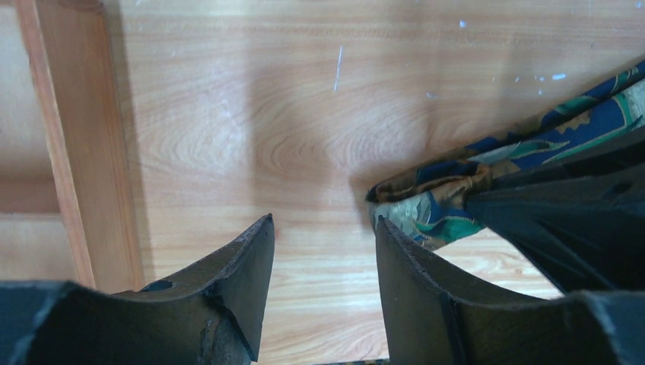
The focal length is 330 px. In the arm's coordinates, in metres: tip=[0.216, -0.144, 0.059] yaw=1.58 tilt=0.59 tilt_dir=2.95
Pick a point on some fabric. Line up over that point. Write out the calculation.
Fabric: pixel (420, 197)
Where the gripper would land: (314, 188)
Offset right in the picture ≈ 0.052 m
Offset up in the picture ≈ 0.005 m (as if seen from straight overhead; perspective puts the point's pixel below the landing spot)
Picture right, in the arm's axes = (cos(yaw), sin(yaw)) = (cos(1.58), sin(1.58)) = (-0.009, 1.000)
Picture up, in the arm's axes = (-sin(yaw), cos(yaw)) = (-1.000, -0.009)
Move = offset right · picture right + offset up · picture up = 0.052 · (-0.009, 1.000) + 0.005 · (-1.000, -0.009) = (-0.005, 0.052) m
Goal = tip + move = (0.216, -0.144) + (-0.005, 0.052) = (0.211, -0.092) m
Length of the move = √((-0.005)² + 0.052²) = 0.052 m
Lined up before the move (within 0.02 m)? 0.052 ≥ 0.02, so no
